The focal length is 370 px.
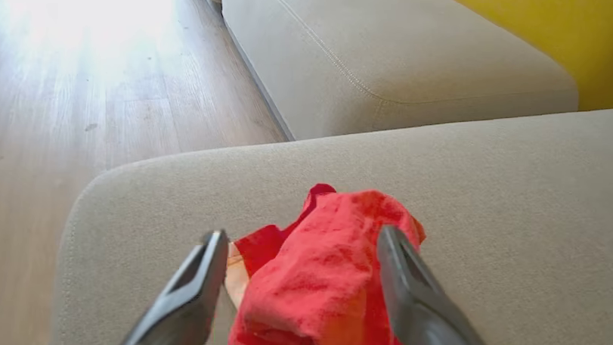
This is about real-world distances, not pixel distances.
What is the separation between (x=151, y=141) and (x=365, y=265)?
0.885m

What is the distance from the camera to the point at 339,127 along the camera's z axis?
689 millimetres

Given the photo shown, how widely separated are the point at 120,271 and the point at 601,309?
17.13 inches

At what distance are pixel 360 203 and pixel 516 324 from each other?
180 millimetres

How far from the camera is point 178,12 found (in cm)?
161.1

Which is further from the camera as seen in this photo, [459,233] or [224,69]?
[224,69]

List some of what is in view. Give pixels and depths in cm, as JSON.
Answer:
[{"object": "seat", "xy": [571, 269], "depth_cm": 37.3}]

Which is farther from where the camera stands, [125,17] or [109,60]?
[125,17]

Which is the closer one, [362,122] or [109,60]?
[362,122]

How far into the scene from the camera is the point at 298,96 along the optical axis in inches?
31.58

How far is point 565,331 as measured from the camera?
1.045 ft

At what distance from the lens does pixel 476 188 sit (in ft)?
1.447

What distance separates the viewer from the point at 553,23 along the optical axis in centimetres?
81.5

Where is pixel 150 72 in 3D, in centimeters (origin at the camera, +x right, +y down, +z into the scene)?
(-51.5, -33.0, 122.7)

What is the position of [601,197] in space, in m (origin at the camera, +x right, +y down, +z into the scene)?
(0.371, 0.031, 0.472)

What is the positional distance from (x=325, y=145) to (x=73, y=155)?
2.387 ft

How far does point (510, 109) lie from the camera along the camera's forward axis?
0.726 meters

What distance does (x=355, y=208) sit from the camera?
0.267 metres
